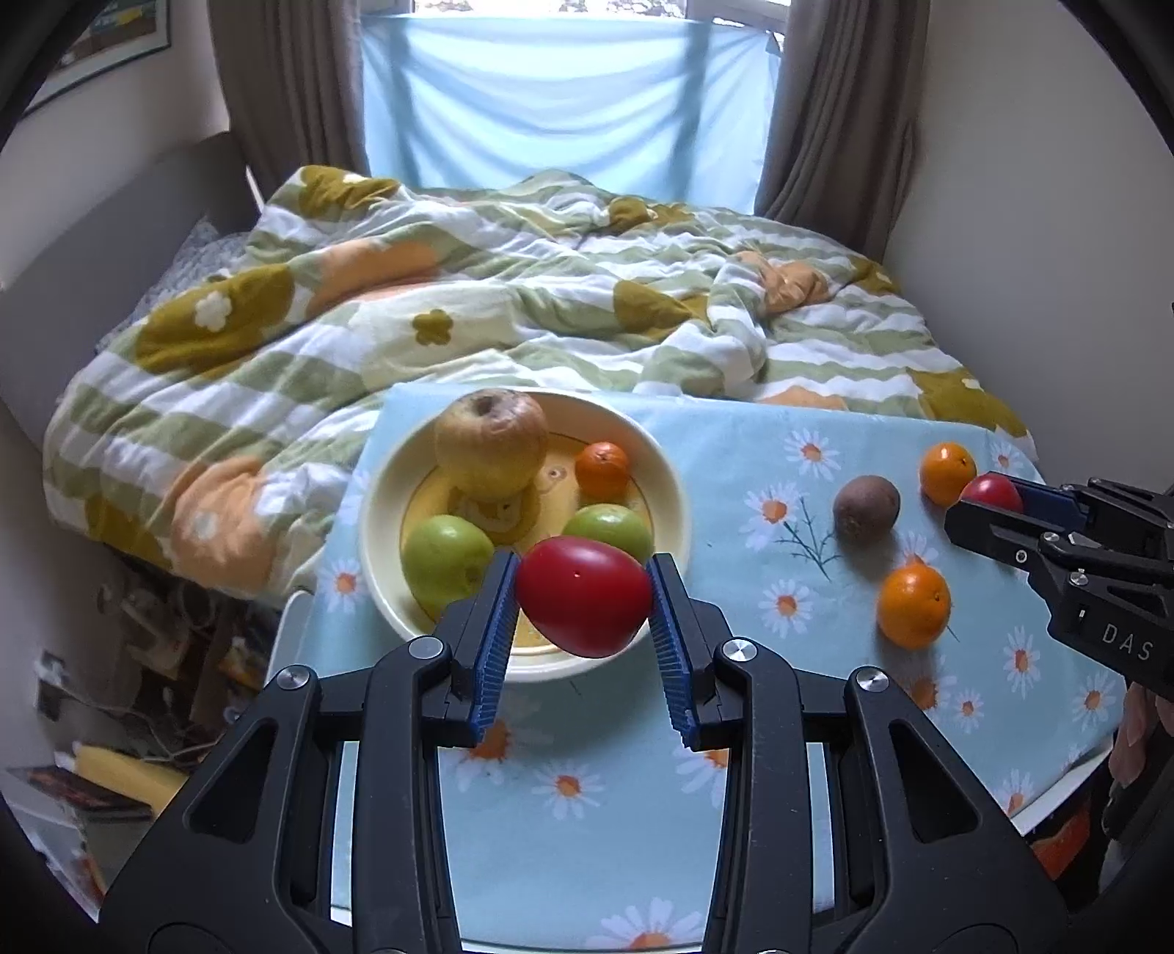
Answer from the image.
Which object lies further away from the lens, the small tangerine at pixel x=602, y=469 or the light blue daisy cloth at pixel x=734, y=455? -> The light blue daisy cloth
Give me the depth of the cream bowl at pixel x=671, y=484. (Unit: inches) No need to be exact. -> 11 inches
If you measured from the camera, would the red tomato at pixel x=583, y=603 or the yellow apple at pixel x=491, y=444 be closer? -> The red tomato
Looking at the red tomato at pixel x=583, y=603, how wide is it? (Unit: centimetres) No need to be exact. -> 3 centimetres
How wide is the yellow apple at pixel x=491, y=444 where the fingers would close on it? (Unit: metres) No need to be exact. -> 0.07 metres
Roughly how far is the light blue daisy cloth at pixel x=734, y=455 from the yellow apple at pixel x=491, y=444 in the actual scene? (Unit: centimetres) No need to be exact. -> 19 centimetres
